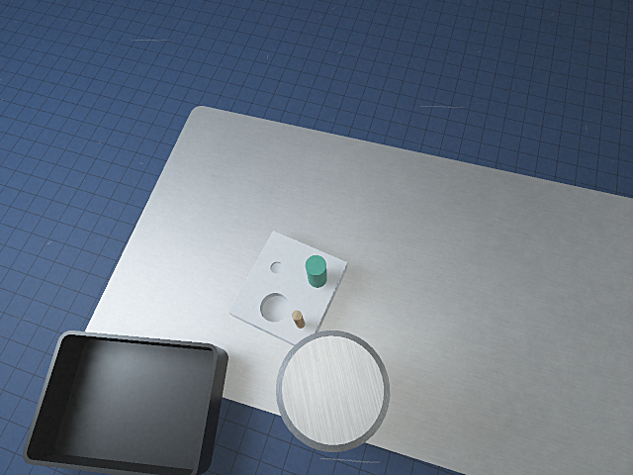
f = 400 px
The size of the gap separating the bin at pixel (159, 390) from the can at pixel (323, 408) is 6.0 cm.
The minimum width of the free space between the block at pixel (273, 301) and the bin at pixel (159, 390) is 2.9 cm.
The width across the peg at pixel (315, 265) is 1.7 cm.
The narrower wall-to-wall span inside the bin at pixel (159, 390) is 9.2 cm.
